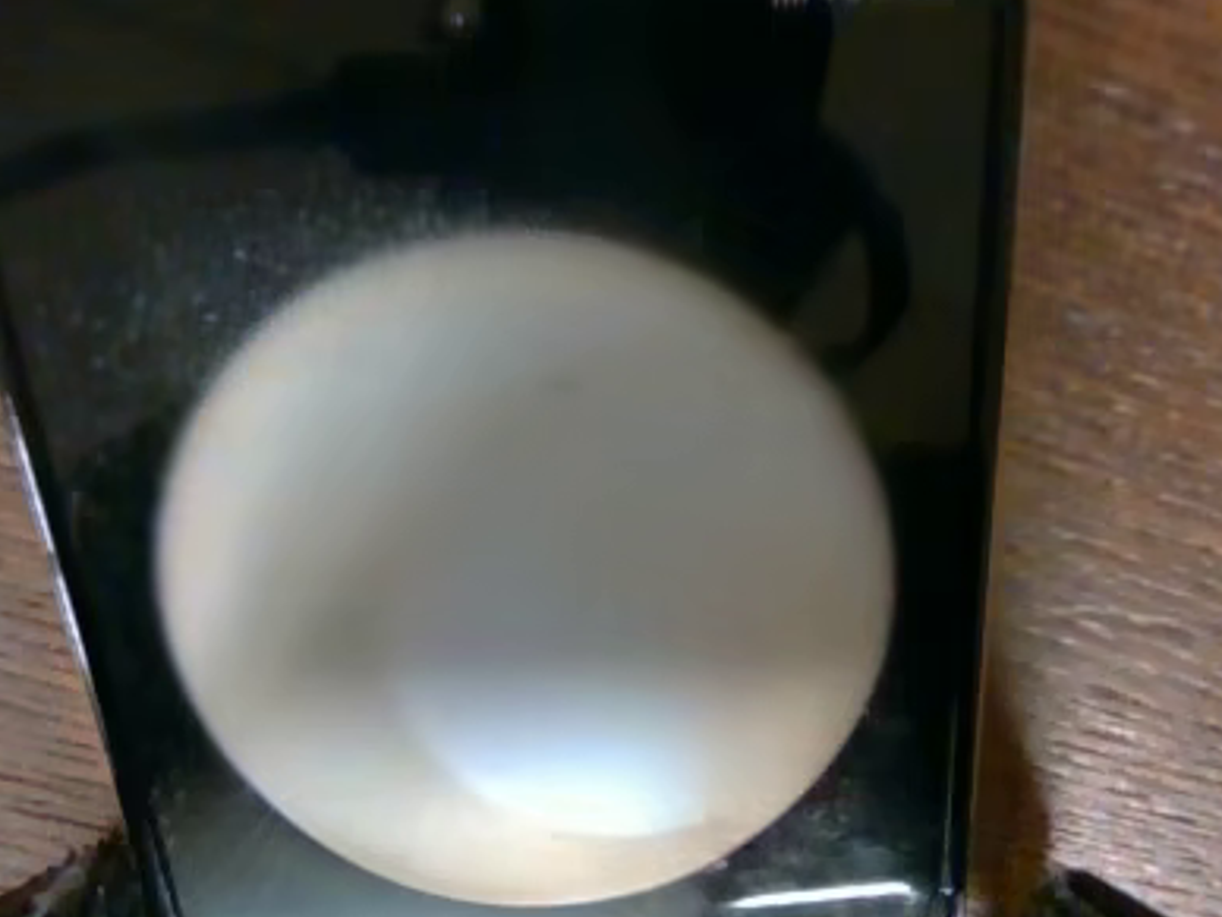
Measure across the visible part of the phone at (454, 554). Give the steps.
True size ≈ 7.6 cm
Opposite edges: (55, 554), (987, 554)
Size in pixels = 987 - 55 = 932 px
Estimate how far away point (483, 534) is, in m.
0.08
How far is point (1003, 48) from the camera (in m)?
0.07
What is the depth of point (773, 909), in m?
0.09
